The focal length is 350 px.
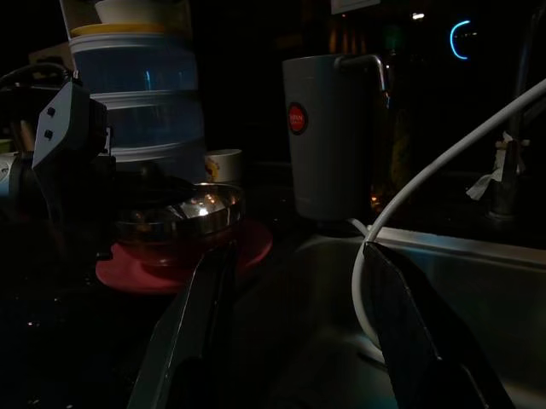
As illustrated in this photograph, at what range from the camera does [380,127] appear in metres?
0.508

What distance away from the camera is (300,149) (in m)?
0.519

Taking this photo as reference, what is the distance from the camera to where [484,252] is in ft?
1.461

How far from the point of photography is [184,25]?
2.184 ft

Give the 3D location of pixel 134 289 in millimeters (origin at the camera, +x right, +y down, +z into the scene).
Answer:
(-147, 96, 365)

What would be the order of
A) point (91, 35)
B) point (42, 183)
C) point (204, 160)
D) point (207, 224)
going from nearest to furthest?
point (42, 183) < point (207, 224) < point (91, 35) < point (204, 160)

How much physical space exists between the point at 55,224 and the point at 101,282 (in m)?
0.167

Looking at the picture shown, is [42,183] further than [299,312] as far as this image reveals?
No

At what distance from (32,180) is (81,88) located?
3.46 inches

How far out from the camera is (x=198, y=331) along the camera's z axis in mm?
69

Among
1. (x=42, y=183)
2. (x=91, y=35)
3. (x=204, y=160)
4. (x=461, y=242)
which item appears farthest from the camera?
(x=204, y=160)

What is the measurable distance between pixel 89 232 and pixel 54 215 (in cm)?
3.5

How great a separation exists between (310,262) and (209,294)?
463mm

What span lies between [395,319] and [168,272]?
35.5 cm

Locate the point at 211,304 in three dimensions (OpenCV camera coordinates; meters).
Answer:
(-0.013, 0.023, 0.075)

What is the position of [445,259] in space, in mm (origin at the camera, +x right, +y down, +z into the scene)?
(239, 82, 469)

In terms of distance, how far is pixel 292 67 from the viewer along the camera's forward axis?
1.595 feet

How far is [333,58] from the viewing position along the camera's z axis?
1.489 ft

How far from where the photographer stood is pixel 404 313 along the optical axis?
8.2 cm

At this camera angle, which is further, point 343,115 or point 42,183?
point 343,115

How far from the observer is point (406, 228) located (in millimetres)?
509

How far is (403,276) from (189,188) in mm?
287

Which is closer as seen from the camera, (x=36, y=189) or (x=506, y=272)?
(x=36, y=189)
